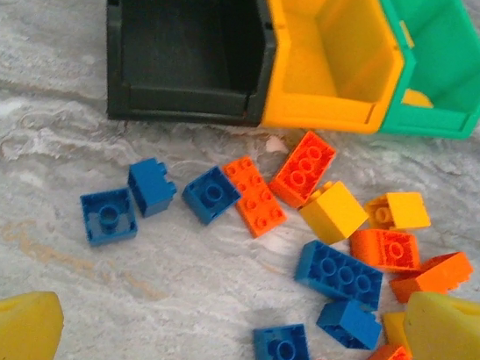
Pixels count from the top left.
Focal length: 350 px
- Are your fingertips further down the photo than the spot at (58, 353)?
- Nope.
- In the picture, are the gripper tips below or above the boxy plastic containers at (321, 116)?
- The gripper tips appear below the boxy plastic containers at (321, 116) in the picture.
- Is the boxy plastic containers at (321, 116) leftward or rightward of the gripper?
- The boxy plastic containers at (321, 116)? right.
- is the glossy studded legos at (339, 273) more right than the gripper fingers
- yep
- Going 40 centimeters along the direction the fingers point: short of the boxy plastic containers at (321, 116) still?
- nope
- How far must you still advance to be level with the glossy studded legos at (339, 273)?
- 13.9 centimeters ahead.
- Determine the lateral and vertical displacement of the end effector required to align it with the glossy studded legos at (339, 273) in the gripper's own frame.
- You'd move 8.2 centimeters right and 10.4 centimeters down.
